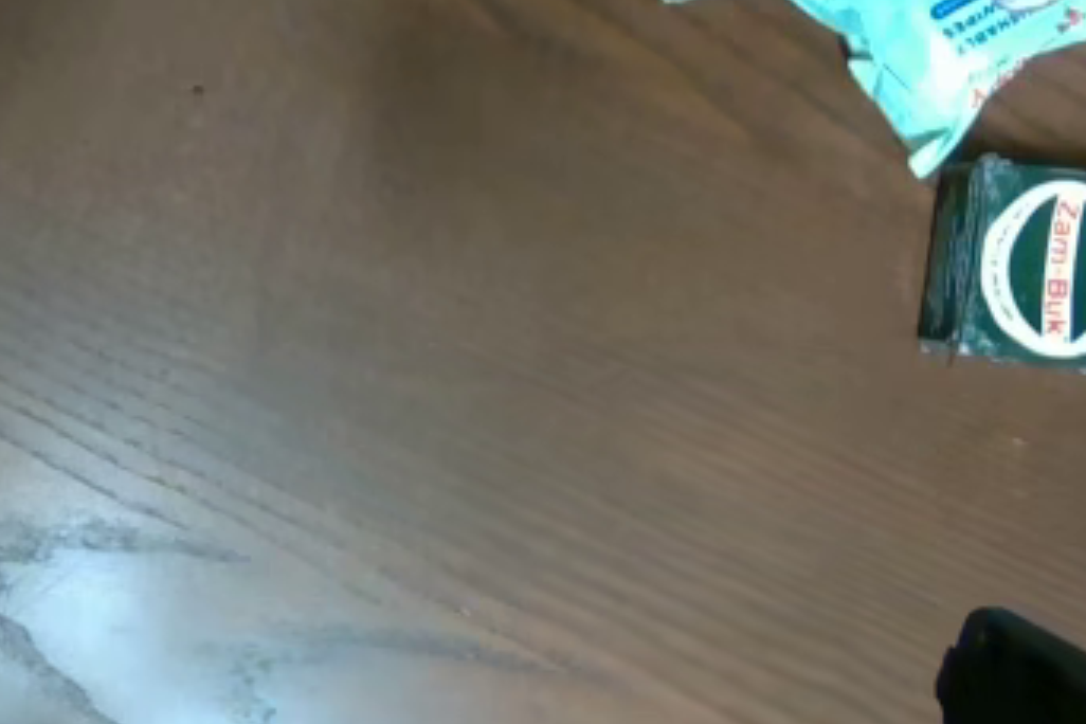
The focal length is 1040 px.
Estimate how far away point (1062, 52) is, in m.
0.34
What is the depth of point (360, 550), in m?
0.32
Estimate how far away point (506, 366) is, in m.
0.33
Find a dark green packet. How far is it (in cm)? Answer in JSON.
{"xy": [1039, 236], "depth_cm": 32.2}
